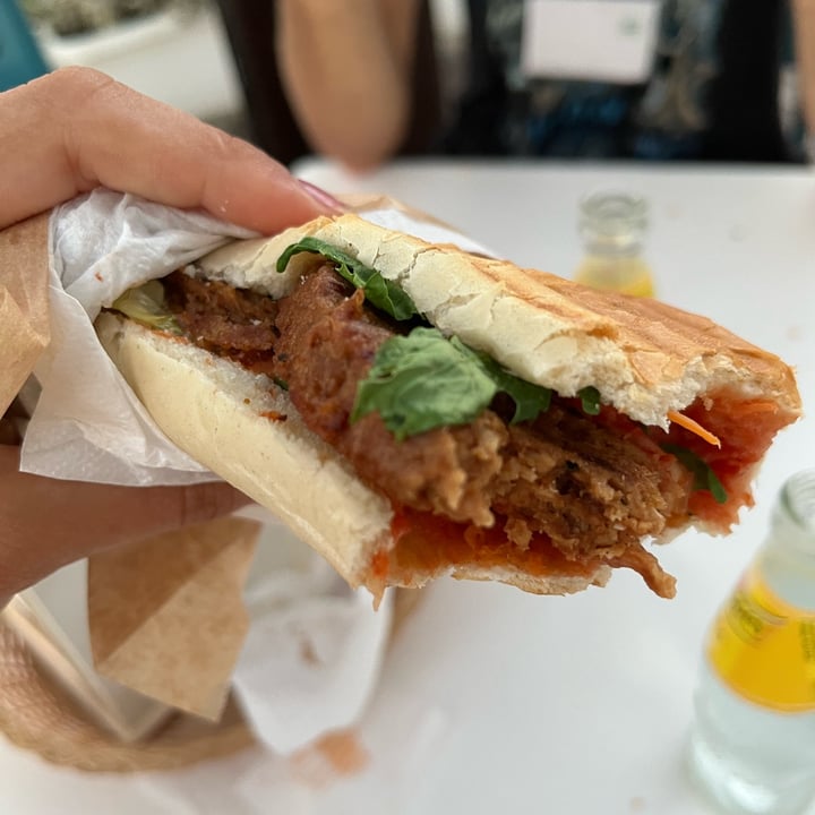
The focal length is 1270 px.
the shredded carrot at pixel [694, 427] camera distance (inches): 11.6
